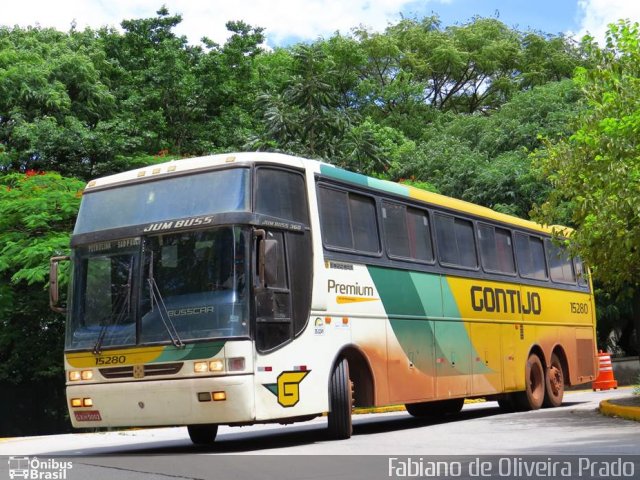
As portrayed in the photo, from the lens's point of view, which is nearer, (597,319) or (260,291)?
(260,291)

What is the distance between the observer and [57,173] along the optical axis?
27016mm

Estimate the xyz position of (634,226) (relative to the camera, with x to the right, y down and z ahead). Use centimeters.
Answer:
(493, -21, 1598)

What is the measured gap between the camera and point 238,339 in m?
11.6

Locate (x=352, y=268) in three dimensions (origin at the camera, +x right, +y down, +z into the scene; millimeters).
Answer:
(438, 384, 13758)

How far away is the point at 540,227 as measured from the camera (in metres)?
21.0

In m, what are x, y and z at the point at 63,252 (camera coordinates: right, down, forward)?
(-5.89, 0.29, 23.41)

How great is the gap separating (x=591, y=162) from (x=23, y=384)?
1724 centimetres

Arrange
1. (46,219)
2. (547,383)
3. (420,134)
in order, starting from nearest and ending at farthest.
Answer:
(547,383) < (46,219) < (420,134)

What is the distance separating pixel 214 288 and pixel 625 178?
6.84 metres

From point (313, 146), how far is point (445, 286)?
47.3ft

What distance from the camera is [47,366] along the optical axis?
27.1 m

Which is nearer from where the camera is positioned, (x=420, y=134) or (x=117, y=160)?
(x=117, y=160)

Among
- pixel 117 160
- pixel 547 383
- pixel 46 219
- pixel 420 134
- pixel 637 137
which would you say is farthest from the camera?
pixel 420 134

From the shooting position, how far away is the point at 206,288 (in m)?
11.9

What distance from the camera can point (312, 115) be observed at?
29766 millimetres

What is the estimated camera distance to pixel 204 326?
11.8m

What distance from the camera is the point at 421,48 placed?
60469 mm

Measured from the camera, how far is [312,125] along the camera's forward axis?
2973 centimetres

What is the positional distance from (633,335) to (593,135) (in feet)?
80.1

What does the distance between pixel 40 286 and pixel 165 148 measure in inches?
433

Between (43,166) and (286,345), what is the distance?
2040 cm
